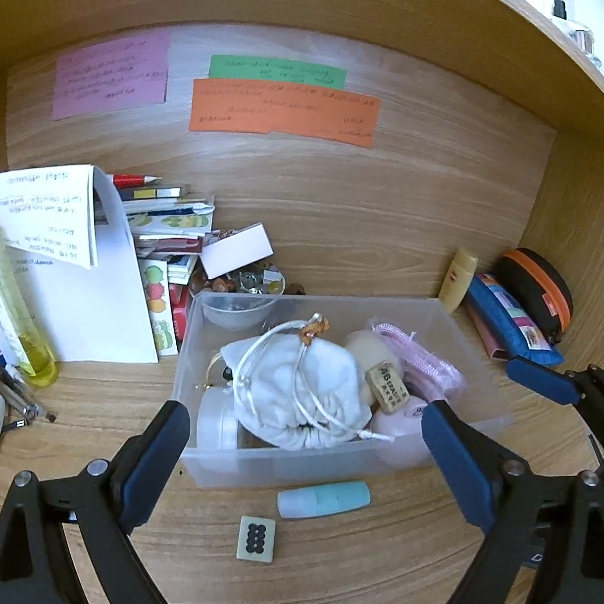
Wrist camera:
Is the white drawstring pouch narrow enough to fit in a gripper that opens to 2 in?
No.

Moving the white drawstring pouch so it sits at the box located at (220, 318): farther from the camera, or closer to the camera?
Farther.

